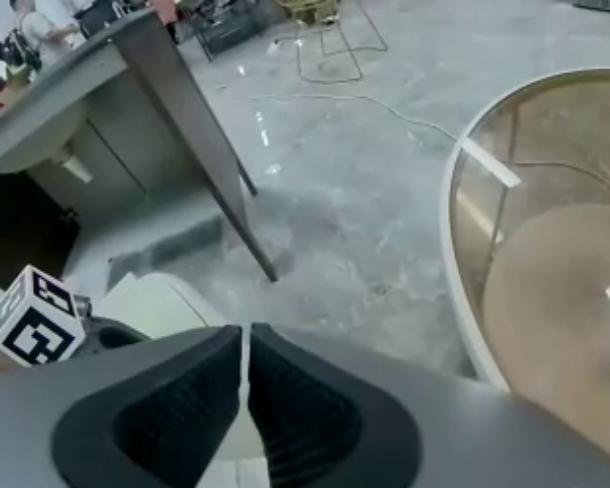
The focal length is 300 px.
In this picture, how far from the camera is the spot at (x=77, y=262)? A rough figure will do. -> 93 cm
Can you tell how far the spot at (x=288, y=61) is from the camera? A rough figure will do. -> 196 cm
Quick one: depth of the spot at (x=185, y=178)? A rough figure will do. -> 101 cm
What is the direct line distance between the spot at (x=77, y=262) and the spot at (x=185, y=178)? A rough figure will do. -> 53 cm
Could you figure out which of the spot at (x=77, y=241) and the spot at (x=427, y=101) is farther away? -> The spot at (x=427, y=101)
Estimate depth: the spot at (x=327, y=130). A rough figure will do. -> 127 cm
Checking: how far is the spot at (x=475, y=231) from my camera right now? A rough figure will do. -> 40 cm
